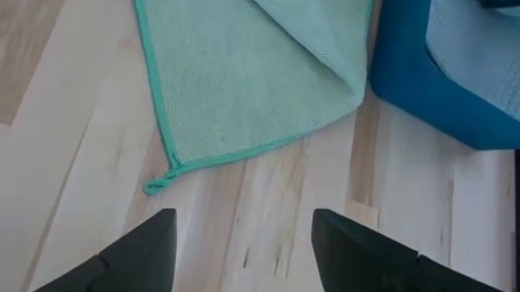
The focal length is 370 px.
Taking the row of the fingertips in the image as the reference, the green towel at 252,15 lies above it.
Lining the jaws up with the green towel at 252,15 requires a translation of 2 centimetres right and 6 centimetres up.
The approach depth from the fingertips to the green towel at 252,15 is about 24 centimetres.
